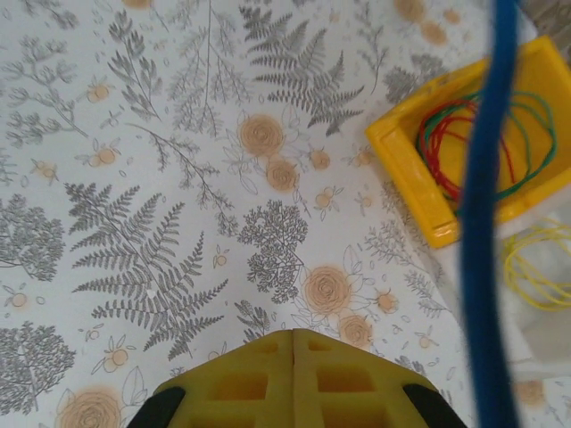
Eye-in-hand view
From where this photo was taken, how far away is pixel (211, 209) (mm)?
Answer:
289 millimeters.
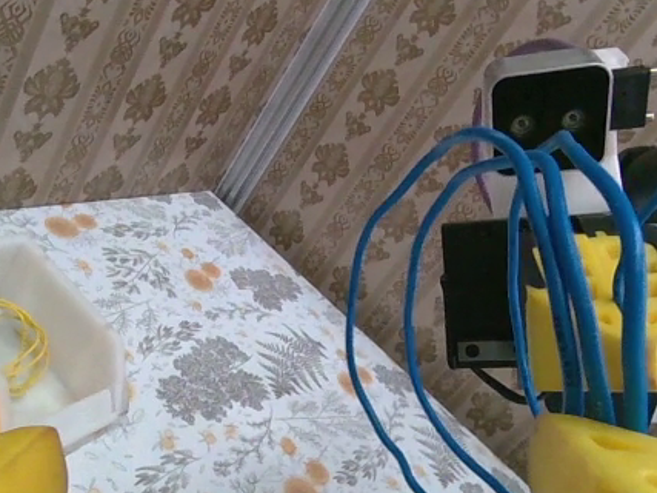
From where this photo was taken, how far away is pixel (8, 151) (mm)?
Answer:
603 millimeters.
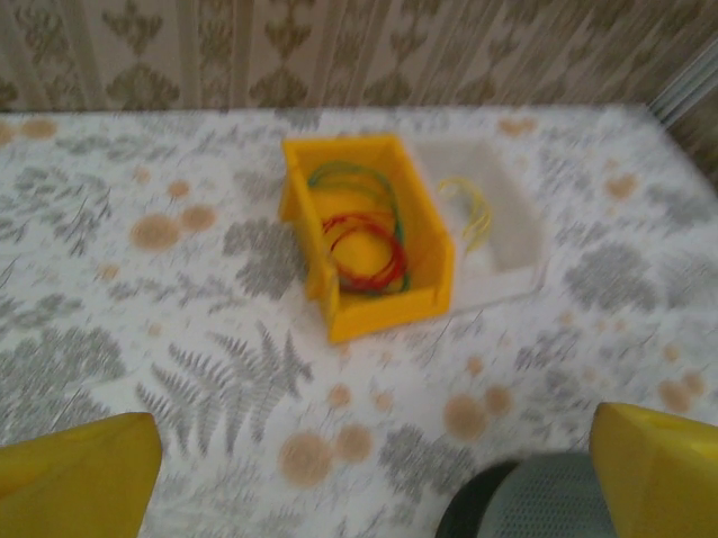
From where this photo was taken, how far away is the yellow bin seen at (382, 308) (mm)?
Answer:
379 millimeters.
